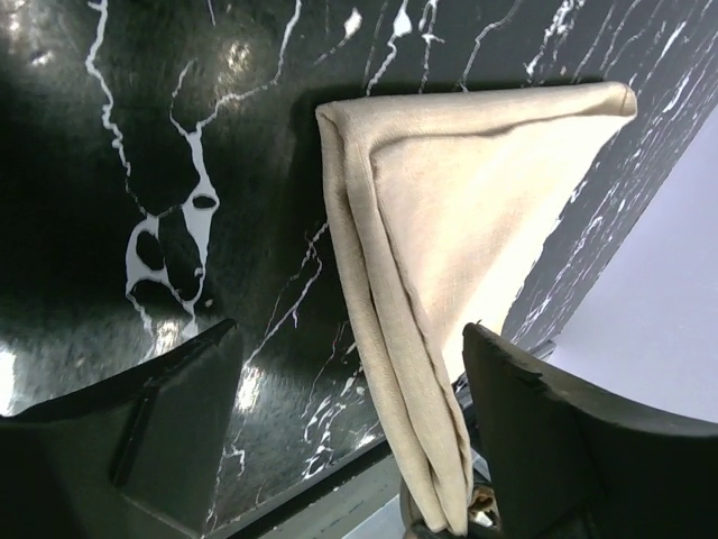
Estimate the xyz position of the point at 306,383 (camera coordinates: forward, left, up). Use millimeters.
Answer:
(222, 27, -56)

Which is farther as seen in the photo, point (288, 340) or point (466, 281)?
point (466, 281)

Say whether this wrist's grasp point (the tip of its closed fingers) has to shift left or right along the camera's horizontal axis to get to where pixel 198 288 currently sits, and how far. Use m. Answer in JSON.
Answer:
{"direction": "left", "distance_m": 0.049}

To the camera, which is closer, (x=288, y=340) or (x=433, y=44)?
(x=433, y=44)

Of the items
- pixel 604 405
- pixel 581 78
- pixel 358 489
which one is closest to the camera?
pixel 604 405

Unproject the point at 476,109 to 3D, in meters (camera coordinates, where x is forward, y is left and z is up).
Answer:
(0.167, -0.044, 0.063)

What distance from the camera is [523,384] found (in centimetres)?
9.2

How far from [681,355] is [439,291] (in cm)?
66.0

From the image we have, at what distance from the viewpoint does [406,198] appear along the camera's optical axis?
6.55 inches

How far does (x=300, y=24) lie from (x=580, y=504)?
0.122 meters

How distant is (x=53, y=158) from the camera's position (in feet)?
0.298

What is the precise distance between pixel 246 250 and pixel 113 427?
81 mm

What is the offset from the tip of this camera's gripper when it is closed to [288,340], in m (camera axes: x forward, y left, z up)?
(0.040, 0.029, -0.010)

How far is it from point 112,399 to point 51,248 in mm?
46

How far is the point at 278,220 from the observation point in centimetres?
14.6

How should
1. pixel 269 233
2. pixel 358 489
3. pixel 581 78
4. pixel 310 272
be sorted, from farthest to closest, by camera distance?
pixel 358 489 → pixel 581 78 → pixel 310 272 → pixel 269 233

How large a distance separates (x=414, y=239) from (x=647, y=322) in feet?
2.287

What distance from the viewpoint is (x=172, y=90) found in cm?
10.0

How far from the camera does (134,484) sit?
0.075 metres

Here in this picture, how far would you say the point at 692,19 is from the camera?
12.97 inches

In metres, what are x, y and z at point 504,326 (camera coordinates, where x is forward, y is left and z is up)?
(0.447, -0.147, -0.054)

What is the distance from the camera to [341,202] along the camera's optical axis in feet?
0.473

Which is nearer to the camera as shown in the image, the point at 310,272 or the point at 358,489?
the point at 310,272

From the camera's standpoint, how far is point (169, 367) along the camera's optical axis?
0.315 feet

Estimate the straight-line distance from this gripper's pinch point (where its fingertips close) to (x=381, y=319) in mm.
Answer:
16

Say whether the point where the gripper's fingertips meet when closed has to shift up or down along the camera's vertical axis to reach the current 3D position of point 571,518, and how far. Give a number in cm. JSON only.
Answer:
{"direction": "down", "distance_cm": 2.2}

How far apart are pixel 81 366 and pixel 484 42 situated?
179 mm
